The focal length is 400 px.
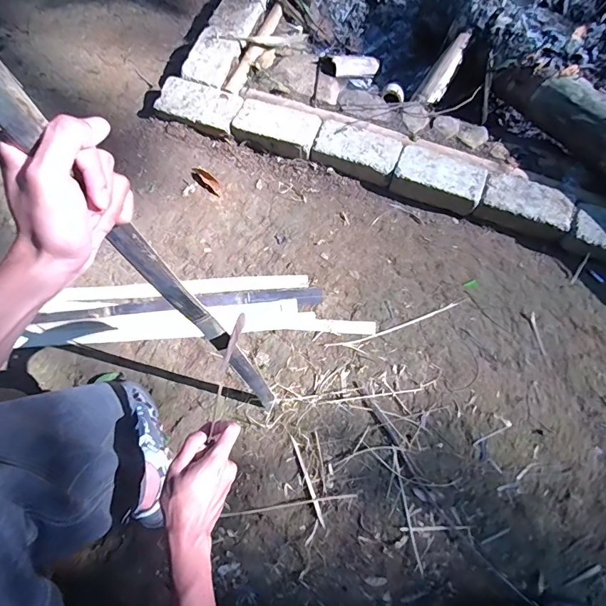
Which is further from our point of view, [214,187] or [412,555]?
[214,187]

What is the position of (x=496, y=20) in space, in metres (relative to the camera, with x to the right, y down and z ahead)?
(0.490, -0.716, 1.024)

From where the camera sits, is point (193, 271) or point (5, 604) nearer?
point (5, 604)

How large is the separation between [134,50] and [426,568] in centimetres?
146.4

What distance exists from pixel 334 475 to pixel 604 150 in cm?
91.5

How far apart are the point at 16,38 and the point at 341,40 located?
96.4 centimetres

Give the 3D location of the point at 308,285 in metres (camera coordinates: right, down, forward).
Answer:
(0.012, -0.040, 0.929)

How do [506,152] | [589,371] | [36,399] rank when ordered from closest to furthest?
[36,399] < [589,371] < [506,152]

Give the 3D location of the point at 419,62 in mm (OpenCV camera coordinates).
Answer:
(339, -699, 1176)

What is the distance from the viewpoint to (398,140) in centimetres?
99.7

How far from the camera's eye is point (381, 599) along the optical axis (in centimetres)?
69.6

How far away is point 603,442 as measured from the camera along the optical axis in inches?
31.87

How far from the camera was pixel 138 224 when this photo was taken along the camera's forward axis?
0.961 metres

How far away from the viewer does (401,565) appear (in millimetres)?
717

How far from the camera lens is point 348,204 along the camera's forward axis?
100.9cm

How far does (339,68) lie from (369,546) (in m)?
1.126

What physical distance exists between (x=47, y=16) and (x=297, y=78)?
0.836 meters

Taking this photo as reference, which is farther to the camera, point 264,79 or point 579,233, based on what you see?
point 264,79

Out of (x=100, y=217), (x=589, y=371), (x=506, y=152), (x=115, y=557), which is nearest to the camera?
(x=100, y=217)

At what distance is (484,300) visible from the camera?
922 mm

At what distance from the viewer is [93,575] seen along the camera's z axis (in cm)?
70.2

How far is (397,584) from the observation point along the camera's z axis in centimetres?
70.4

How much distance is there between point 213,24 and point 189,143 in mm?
365
